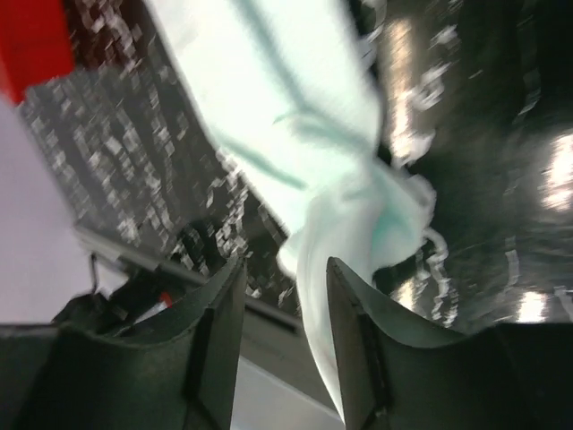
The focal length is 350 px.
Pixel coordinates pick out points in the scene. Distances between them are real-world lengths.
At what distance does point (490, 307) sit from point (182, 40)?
304mm

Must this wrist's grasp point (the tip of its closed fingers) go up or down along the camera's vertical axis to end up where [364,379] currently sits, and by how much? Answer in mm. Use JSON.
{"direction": "down", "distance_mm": 19}

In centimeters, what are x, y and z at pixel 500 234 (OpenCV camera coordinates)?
(12.3, 0.9, 20.4)

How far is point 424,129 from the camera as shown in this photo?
0.200 metres

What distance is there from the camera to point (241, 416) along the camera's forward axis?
0.717 meters

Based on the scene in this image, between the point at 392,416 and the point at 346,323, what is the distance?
0.041 m

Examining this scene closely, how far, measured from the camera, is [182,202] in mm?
415

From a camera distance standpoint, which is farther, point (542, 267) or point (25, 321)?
point (25, 321)

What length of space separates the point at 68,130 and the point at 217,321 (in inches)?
21.42

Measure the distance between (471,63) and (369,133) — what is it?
0.225 feet

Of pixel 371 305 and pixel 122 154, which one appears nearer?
pixel 371 305

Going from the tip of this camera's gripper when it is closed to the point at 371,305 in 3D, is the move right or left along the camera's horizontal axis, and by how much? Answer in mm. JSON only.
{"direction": "right", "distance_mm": 23}

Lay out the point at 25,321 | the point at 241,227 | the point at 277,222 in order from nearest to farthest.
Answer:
the point at 277,222 < the point at 241,227 < the point at 25,321

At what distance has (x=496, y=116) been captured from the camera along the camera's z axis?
175 millimetres

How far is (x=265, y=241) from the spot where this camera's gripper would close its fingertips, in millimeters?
204

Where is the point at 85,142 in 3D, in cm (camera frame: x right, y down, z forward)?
(-29.5, -10.9, 50.1)

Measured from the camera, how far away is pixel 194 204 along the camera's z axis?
15.78 inches

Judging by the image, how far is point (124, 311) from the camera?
0.544 metres

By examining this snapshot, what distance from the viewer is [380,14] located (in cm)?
18.4

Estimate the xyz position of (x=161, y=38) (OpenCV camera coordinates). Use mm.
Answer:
(-109, -153, 294)

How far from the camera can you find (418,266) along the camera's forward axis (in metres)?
0.252

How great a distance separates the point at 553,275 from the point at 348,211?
0.122 meters

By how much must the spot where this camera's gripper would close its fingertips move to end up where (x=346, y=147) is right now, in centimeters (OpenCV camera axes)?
(3.8, -6.6, 7.9)

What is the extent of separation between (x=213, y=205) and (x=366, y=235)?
0.201 meters

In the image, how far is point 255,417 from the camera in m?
0.660

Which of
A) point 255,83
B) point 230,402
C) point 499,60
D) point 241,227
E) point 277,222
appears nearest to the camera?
point 230,402

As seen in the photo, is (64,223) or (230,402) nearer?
(230,402)
